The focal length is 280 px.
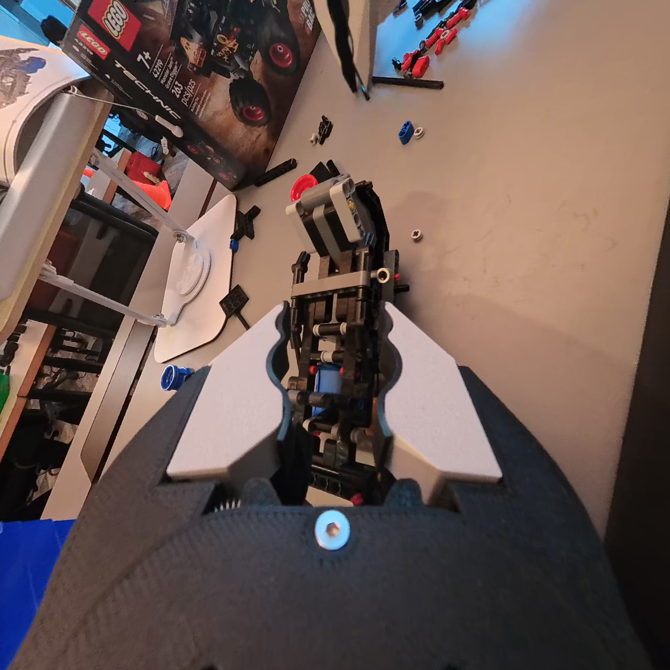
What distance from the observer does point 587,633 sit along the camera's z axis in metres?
0.04

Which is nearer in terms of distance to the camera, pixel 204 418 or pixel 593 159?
pixel 204 418

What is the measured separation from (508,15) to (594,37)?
0.253 feet

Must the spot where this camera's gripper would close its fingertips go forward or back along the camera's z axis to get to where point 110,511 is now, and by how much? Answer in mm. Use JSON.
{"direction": "back", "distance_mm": 96}

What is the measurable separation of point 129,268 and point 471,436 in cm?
150.6

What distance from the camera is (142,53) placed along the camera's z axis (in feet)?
0.84

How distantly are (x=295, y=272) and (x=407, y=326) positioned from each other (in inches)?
3.64

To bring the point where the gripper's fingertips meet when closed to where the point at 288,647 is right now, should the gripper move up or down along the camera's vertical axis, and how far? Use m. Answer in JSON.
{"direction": "down", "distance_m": 0.057}

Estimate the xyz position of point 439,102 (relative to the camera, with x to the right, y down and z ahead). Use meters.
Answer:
(0.085, -0.189, 0.229)

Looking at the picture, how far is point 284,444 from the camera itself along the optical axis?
0.238 ft

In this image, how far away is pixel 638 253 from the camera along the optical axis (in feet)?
0.43

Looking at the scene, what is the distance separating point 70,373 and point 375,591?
12.406 feet

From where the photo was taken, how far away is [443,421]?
0.07m

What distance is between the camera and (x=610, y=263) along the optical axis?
0.14 m

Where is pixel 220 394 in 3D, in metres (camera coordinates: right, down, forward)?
(-0.033, 0.017, 0.082)

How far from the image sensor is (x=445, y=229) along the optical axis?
194 mm

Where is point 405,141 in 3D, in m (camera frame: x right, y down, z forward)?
(0.059, -0.162, 0.235)

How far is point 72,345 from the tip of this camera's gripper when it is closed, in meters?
3.63

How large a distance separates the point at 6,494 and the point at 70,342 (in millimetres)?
1865

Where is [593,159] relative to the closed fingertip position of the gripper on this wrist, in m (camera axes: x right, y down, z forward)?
(0.141, -0.080, 0.002)

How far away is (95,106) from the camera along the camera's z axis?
281mm

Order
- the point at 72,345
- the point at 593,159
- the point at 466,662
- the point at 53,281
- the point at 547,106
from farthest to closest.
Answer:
the point at 72,345
the point at 53,281
the point at 547,106
the point at 593,159
the point at 466,662

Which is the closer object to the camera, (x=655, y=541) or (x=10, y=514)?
(x=655, y=541)

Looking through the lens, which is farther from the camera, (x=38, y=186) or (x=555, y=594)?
(x=38, y=186)

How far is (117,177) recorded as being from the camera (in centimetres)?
32.7

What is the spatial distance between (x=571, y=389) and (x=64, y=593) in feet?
0.58

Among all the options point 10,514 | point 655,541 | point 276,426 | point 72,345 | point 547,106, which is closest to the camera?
point 276,426
